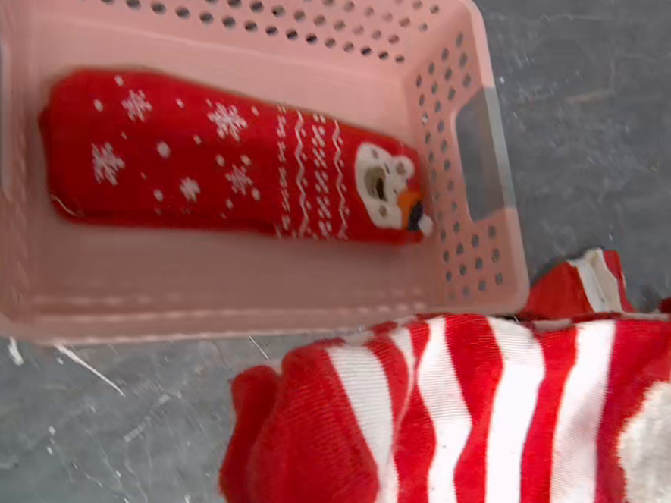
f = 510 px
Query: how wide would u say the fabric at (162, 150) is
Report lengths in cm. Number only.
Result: 8.2
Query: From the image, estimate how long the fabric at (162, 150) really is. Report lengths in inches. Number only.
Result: 9.6
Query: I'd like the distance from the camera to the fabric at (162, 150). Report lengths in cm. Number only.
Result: 30.1
